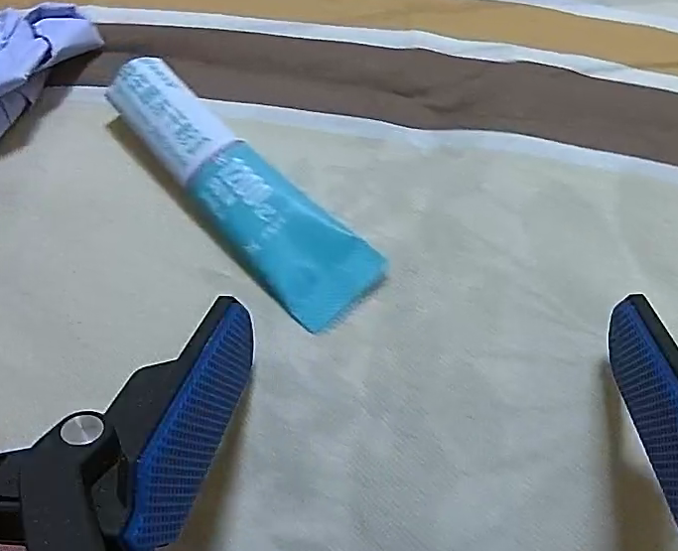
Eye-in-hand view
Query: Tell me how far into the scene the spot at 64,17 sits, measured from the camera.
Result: 7.1 in
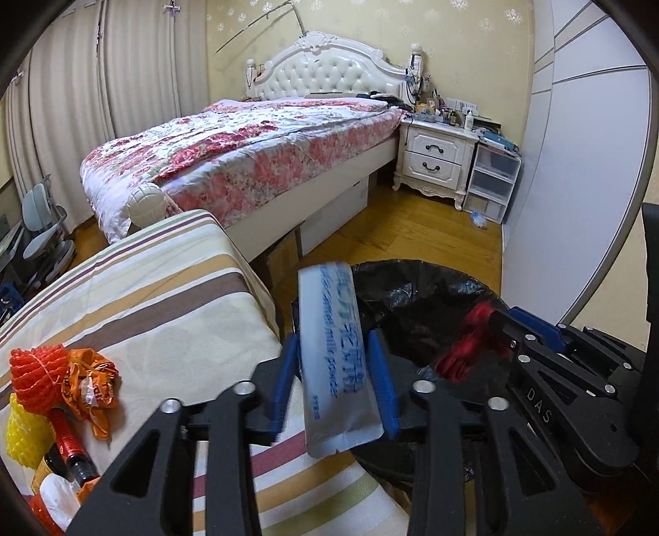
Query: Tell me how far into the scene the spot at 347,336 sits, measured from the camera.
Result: 4.3 in
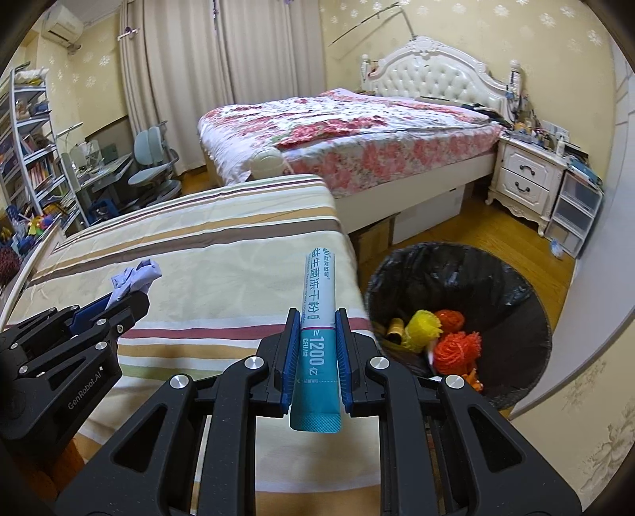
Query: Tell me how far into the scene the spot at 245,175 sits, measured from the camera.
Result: 25.2 in
